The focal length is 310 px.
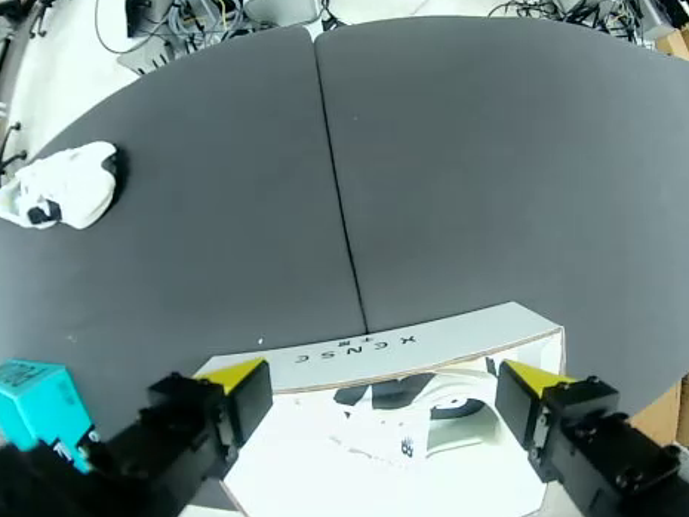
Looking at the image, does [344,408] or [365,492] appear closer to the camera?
[344,408]

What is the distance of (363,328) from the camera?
0.339 meters

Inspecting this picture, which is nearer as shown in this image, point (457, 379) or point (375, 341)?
point (457, 379)

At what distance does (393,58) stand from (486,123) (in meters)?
0.132

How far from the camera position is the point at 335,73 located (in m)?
0.311

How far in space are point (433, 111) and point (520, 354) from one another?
0.873 feet

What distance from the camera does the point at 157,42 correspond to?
2.548 feet

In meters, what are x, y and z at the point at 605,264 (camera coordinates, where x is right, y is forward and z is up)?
(0.348, 0.313, -0.009)

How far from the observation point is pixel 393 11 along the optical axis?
984 millimetres

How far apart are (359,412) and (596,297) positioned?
1.121ft

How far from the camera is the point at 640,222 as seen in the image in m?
0.301

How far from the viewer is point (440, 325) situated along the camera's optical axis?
0.314m

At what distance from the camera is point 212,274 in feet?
1.126

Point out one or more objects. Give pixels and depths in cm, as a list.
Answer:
- boxed shoe [412,403]: 25.0 cm

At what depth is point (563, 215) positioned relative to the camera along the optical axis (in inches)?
12.24

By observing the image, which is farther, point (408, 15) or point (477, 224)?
point (408, 15)

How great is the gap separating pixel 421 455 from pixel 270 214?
0.917ft

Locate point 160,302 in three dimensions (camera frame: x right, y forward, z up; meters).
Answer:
(-0.240, 0.352, -0.057)
